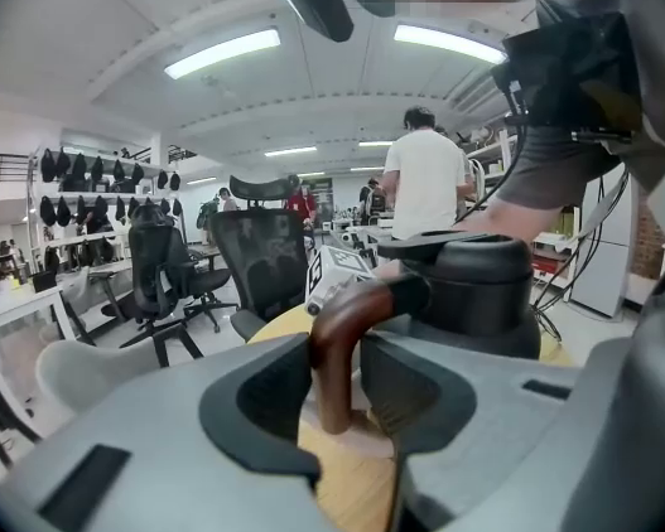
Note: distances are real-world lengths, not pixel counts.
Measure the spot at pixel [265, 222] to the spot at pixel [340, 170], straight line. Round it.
4.3 m
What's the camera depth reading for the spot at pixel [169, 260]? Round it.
1.4 m
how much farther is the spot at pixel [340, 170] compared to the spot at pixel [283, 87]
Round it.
2.7 m
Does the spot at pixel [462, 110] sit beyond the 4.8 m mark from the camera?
no
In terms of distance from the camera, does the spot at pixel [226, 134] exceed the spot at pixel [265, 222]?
yes
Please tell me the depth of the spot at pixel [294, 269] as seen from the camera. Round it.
1.1 m
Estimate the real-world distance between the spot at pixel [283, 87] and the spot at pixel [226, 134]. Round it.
1.7 m
